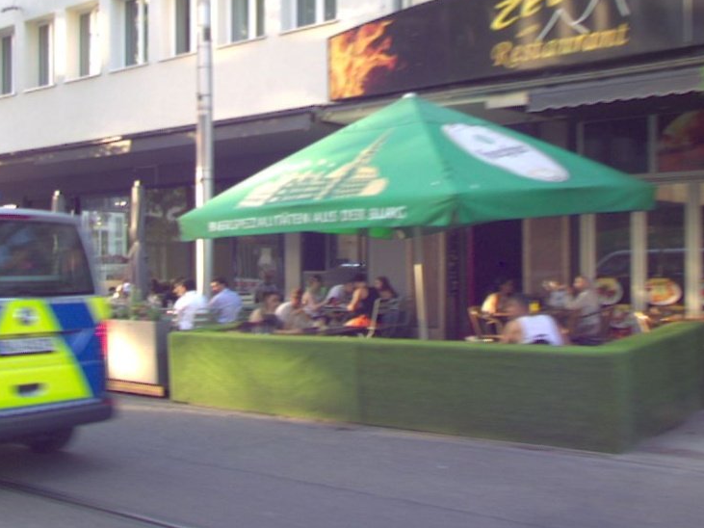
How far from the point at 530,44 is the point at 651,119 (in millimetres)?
2579

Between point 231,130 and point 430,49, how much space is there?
3649 mm

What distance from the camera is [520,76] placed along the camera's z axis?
12.2m

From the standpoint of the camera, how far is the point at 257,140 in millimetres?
15774

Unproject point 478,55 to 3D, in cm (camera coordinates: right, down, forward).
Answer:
(157, -256, 1234)

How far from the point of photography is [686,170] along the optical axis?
13.3 meters

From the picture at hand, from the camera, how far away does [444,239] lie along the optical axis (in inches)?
609

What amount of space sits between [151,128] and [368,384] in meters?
11.4

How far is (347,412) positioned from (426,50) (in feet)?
17.6

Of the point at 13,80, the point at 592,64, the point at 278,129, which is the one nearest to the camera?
the point at 592,64

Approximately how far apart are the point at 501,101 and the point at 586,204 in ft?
8.02

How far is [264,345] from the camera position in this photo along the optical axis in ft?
34.0

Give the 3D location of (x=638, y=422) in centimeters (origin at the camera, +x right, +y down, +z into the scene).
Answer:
(234, 127, 822)

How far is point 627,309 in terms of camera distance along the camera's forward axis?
13.9 meters

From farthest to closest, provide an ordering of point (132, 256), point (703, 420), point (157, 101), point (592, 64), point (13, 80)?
point (13, 80), point (157, 101), point (592, 64), point (703, 420), point (132, 256)

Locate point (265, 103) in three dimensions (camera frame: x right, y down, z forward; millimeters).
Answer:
(-1600, -2862, 17513)

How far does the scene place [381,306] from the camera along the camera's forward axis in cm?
1492

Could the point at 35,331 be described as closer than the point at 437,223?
Yes

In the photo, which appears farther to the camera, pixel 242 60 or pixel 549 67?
pixel 242 60

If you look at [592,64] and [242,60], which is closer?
[592,64]

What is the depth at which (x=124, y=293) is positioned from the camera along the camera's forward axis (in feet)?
22.4

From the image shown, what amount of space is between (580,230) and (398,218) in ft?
19.3

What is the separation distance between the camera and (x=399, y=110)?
1092 cm
